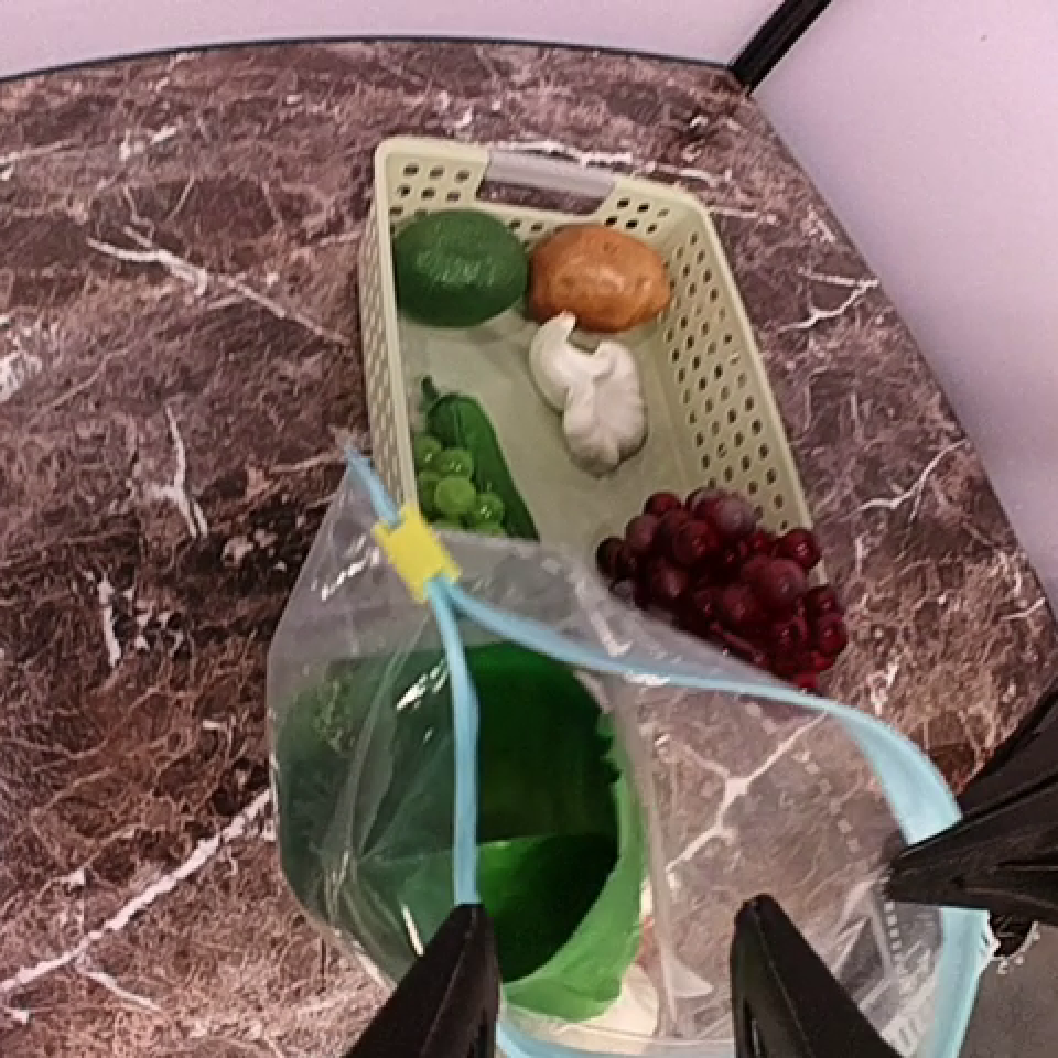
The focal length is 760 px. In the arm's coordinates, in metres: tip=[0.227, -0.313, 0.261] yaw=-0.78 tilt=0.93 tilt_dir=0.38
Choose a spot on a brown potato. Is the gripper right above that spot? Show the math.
Brown potato: pixel (596, 274)
Where the gripper would land: (340, 862)
Error right in the image ~ 0.099 m
Error up in the image ~ 0.314 m
Image right, in the arm's axes = (cos(yaw), sin(yaw)) = (cos(-0.78), sin(-0.78)) = (0.711, -0.703)
Image up, in the arm's axes = (-sin(yaw), cos(yaw)) = (0.703, 0.711)
Move = error right * image right + error up * image up = 0.099 * (0.711, -0.703) + 0.314 * (0.703, 0.711) = (0.291, 0.154) m
New position = tip + move = (0.227, -0.313) + (0.291, 0.154) = (0.518, -0.159) m
Distance to move = sqrt(0.291**2 + 0.154**2) = 0.329 m
Lined up (within 0.02 m)? 0.329 >= 0.02, so no
